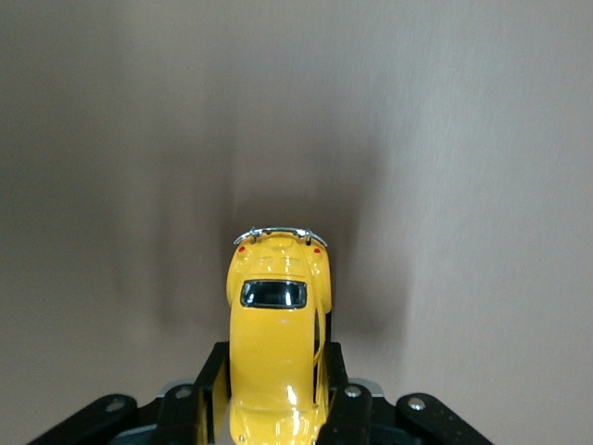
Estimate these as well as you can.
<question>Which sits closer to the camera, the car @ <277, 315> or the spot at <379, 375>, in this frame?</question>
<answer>It looks like the car @ <277, 315> is nearer.</answer>
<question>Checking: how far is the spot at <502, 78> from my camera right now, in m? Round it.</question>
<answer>0.15 m, roughly.</answer>
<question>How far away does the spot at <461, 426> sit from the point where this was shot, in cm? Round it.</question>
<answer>Somewhere near 10 cm.</answer>
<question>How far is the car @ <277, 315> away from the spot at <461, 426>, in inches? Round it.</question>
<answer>~3 in</answer>
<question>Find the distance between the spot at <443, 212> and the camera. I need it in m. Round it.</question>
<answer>I'd estimate 0.16 m.</answer>
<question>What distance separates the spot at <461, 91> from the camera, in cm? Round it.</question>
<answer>It's roughly 15 cm from the lens.</answer>
